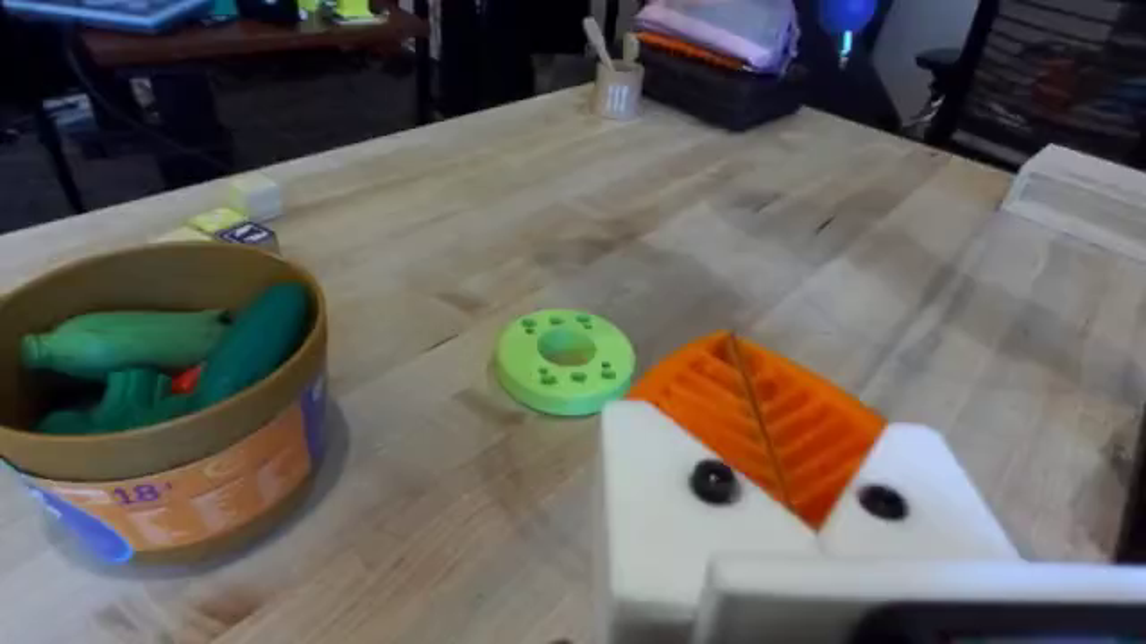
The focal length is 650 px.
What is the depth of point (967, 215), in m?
0.696
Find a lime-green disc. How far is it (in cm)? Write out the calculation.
Pixel: (566, 358)
Opposite edges: (495, 363), (634, 363)
Apparent span = 634 − 495 = 139 px
True span ≈ 8.8 cm
Distance = focal length × true span ÷ apparent span = 650 × 8.8 ÷ 139 = 41.2 cm
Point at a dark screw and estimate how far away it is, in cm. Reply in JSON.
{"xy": [713, 483], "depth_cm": 10.8}
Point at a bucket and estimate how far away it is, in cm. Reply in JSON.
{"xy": [169, 491], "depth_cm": 25.1}
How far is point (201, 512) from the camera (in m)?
0.266
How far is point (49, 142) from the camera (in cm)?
119.6
